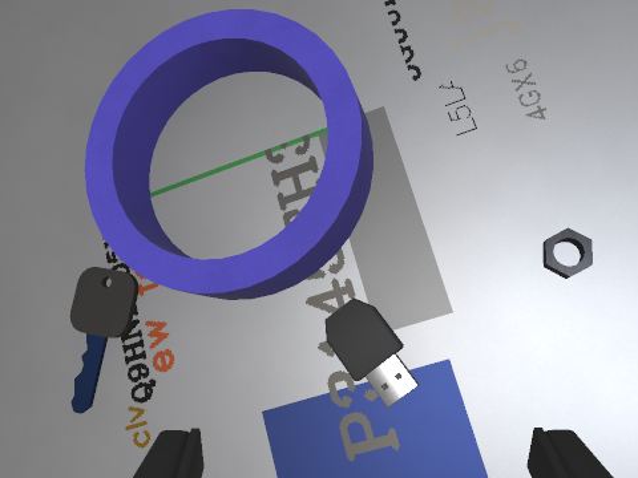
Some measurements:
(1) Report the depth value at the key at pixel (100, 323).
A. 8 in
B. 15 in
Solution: A
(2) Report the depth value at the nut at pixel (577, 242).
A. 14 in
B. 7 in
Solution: B
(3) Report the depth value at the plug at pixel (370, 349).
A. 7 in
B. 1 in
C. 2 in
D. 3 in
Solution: A
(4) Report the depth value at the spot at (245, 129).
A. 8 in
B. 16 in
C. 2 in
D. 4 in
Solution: A
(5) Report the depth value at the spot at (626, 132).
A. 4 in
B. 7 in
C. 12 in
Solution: B
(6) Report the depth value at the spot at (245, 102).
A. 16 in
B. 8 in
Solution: B
